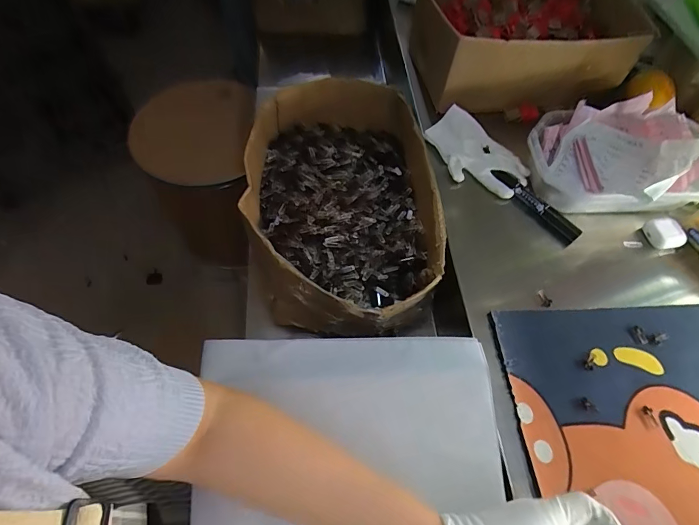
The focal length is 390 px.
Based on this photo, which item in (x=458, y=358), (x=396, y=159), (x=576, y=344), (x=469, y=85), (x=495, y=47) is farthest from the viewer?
(x=396, y=159)

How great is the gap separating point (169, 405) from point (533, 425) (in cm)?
36.4

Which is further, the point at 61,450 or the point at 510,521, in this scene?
the point at 510,521

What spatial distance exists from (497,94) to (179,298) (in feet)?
4.851

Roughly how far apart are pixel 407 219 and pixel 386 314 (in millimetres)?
216

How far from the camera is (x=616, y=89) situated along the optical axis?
0.671 m

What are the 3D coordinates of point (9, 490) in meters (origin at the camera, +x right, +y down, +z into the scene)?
(-0.155, 0.104, 0.180)

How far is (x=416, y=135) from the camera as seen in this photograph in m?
0.659

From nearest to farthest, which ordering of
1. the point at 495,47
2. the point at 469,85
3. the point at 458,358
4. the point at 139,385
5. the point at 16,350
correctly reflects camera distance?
1. the point at 16,350
2. the point at 139,385
3. the point at 458,358
4. the point at 495,47
5. the point at 469,85

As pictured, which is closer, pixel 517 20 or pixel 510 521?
pixel 510 521

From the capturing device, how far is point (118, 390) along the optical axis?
0.787 feet

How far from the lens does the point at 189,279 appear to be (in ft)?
5.375

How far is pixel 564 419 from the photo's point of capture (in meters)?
0.430

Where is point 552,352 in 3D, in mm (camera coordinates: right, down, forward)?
(241, 107, 468)

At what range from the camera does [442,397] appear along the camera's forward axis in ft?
1.350

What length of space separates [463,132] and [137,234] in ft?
4.790

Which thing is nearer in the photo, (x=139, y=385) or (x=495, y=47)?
(x=139, y=385)

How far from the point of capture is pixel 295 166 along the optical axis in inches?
27.37

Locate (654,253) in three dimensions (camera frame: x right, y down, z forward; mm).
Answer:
(433, -13, 559)

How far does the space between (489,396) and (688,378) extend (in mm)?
251

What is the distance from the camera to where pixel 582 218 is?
22.85 inches

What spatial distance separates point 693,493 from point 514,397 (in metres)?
0.188

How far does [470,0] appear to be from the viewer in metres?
0.716
